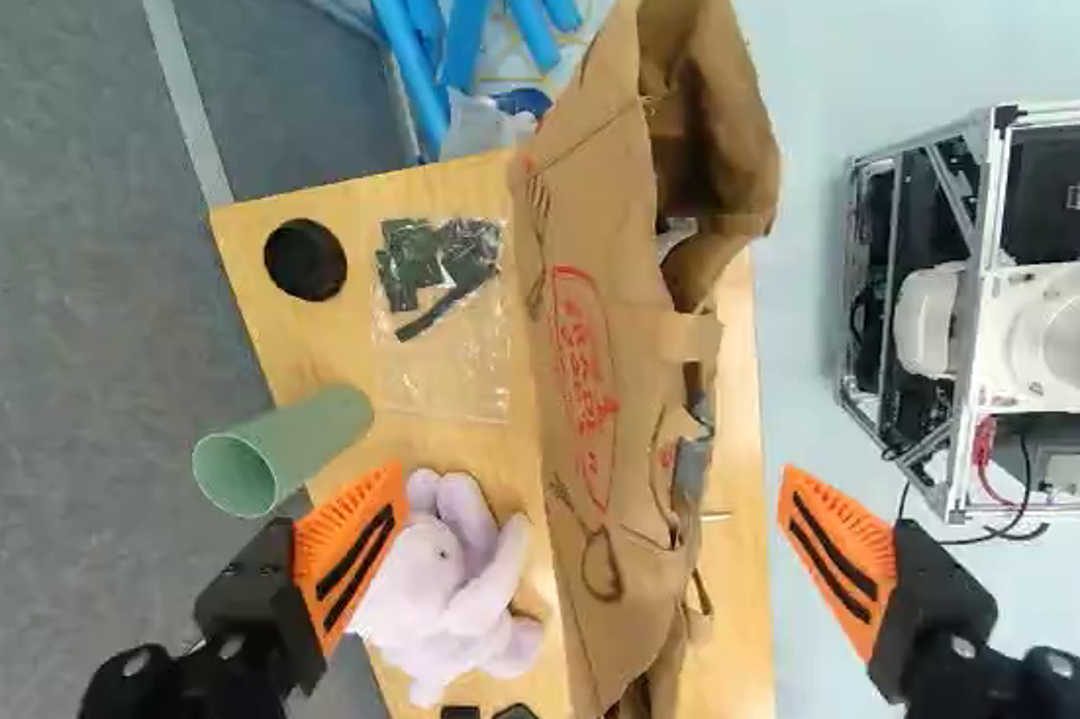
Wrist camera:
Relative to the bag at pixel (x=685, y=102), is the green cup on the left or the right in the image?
Left
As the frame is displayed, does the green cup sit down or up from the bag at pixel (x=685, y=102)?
Down
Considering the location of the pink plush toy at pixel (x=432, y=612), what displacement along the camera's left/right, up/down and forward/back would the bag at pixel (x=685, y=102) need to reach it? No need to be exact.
20 centimetres left / 36 centimetres down / 25 centimetres forward
